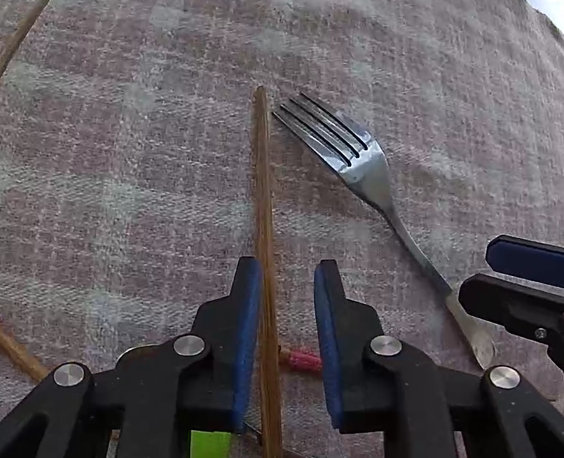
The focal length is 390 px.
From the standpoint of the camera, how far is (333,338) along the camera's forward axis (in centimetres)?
8.7

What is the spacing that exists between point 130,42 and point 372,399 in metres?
0.15

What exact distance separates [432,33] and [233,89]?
13.7cm

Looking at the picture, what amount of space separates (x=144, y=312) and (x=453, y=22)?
244mm

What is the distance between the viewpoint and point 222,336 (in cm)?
8.8

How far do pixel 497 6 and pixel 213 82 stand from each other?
0.25 metres

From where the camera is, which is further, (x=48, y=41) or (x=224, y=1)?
(x=224, y=1)

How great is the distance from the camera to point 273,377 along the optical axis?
0.14 meters

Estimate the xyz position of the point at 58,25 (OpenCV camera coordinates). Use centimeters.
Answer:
(-9.3, -8.0, 12.5)

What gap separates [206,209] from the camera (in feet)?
0.47

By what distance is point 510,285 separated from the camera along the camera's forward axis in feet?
0.44

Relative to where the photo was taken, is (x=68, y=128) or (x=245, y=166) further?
(x=245, y=166)

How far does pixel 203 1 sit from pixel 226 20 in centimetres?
1.4

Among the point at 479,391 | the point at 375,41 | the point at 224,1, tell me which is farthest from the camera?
the point at 375,41

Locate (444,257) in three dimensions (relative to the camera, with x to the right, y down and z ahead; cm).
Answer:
(8.0, 1.6, 18.3)

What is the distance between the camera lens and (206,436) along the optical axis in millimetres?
124

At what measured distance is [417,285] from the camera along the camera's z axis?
175 mm

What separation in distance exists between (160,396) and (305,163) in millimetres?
115

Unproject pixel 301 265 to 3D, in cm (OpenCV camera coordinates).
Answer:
(0.8, 1.4, 15.4)

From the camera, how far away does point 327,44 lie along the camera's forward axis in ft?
0.56

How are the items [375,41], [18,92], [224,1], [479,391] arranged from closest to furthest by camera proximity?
[479,391]
[18,92]
[224,1]
[375,41]

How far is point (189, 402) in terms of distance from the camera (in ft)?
0.23

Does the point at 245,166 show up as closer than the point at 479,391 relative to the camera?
No
